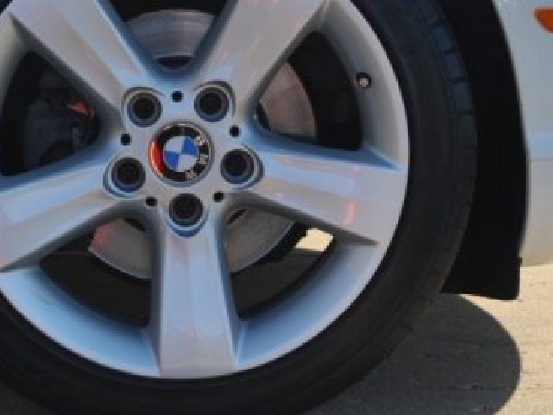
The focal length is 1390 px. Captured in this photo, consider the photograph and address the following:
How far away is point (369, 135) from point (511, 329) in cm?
99

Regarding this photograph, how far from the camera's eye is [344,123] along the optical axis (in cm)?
270

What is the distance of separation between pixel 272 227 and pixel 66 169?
0.47 m

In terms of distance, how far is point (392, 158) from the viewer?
2.45 meters

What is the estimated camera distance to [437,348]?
3.11 metres

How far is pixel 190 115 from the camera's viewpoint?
7.94 feet

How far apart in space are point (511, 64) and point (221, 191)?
549 millimetres

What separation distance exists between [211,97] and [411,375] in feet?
2.68

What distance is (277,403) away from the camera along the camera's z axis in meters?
2.49

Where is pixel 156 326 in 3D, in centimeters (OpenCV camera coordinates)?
(-21, 21, 247)

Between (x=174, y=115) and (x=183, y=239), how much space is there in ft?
0.72

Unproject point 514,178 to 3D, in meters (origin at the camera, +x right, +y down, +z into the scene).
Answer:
(0.43, -0.05, 2.56)

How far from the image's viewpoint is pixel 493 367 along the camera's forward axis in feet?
9.82

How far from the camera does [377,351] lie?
2.49m

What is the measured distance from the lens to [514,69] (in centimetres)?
243

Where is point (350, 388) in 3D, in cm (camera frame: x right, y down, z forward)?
(15, 36, 277)

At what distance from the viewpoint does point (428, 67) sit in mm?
2423

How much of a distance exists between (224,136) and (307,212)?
0.65ft
